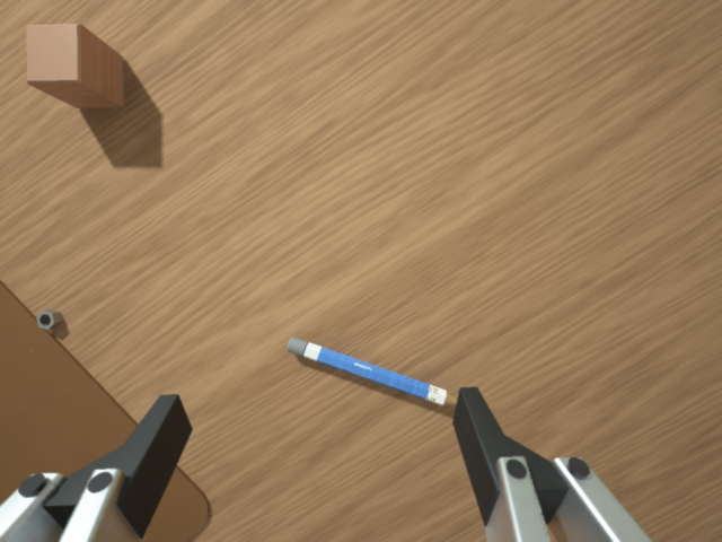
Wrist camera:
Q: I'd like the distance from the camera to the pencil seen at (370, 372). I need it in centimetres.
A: It's 22.7cm away.
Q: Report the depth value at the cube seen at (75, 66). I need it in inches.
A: It's 8.1in away.
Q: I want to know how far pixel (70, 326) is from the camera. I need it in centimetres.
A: About 25.3cm from the camera.
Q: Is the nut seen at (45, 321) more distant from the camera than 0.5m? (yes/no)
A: no
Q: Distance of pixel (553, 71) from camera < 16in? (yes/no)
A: yes
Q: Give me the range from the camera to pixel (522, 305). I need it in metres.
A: Maybe 0.228m.
